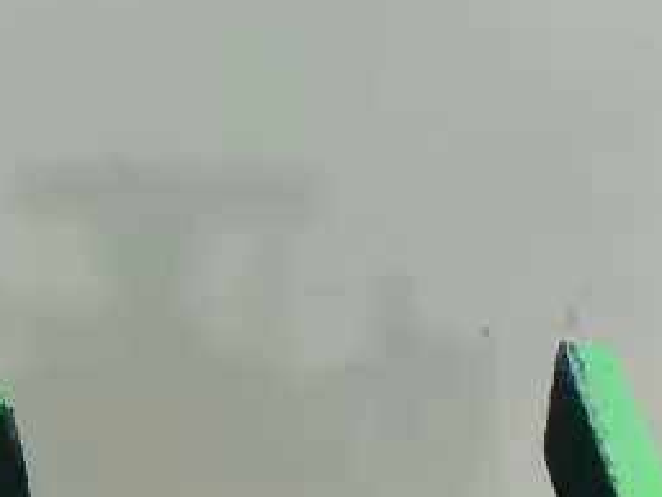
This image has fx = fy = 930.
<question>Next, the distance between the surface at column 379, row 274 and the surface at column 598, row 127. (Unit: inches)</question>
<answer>3.2 inches</answer>
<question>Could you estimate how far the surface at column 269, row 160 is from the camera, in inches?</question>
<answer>9.7 inches</answer>
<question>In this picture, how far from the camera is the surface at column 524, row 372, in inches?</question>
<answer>10.3 inches</answer>
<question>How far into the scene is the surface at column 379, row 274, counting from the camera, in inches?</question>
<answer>10.0 inches</answer>
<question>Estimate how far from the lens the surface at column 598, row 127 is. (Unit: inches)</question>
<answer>10.6 inches</answer>
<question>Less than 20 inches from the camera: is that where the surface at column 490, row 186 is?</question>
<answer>Yes</answer>
